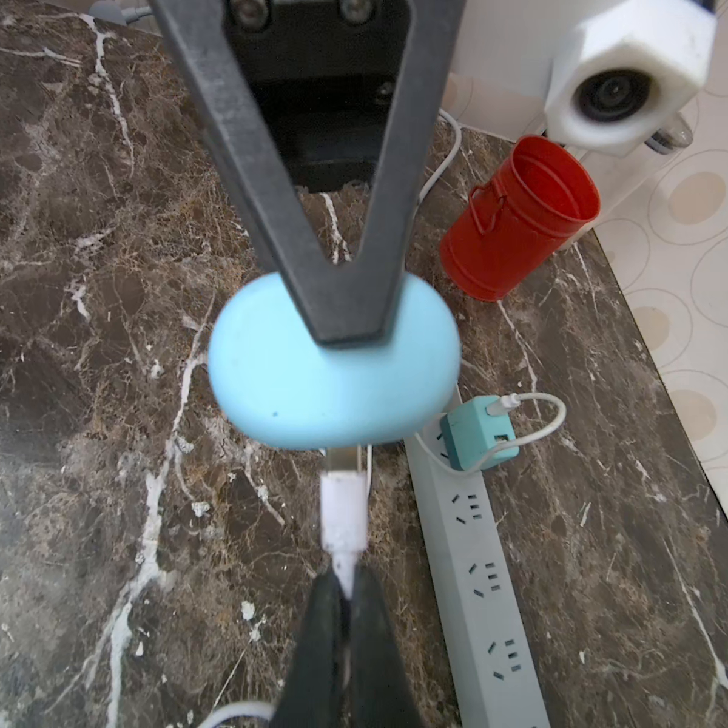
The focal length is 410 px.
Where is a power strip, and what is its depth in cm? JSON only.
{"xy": [494, 673], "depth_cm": 24.7}
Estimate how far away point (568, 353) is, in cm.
44.1
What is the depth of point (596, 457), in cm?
39.4
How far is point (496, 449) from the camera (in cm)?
25.7
